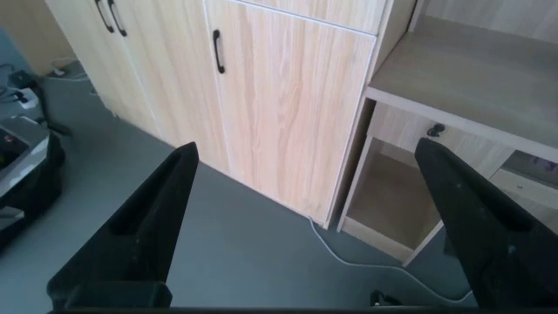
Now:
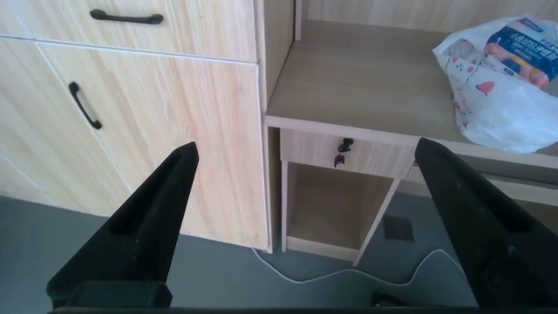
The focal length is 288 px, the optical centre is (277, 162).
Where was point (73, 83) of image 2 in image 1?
[217, 30]
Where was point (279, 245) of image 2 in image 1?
[336, 223]
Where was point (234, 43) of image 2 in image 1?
[362, 13]
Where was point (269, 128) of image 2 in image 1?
[367, 100]
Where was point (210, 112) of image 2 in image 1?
[319, 74]
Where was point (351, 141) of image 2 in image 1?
[443, 128]
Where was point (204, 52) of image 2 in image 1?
[333, 19]
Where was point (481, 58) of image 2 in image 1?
out of view
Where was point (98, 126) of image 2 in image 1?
[222, 71]
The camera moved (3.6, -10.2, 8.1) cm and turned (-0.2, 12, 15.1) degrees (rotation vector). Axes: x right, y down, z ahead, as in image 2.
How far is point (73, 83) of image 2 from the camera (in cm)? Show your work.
Match in image 1: (217, 30)
Lens distortion: small
Corrected for the turn = (217, 30) rotated by (0.2, -12, -15.1) degrees = (114, 48)
Disparity in x = 114 - 73 = 41 px
Pixels from centre = 114 - 277 = -163 px
Depth = (focal length * move right - pixels from centre * move ahead) / disparity = (288 * 3.6 - (-163) * 8.1) / 41 = (1036.8 - (-1320.3)) / 41 = 2357.1 / 41 = 57.5 cm
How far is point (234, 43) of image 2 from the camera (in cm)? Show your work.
Match in image 1: (362, 13)
Lens distortion: small
Corrected for the turn = (362, 13) rotated by (0.2, -12, -15.1) degrees = (260, 7)
Disparity in y = 7 - 43 = -36 px
Pixels from centre = 7 - 162 = -155 px
Depth = (focal length * move down - pixels from centre * move ahead) / disparity = (288 * (-10.2) - (-155) * 8.1) / (-36) = (-2937.6 - (-1255.5)) / (-36) = -1682.1 / (-36) = 46.7 cm
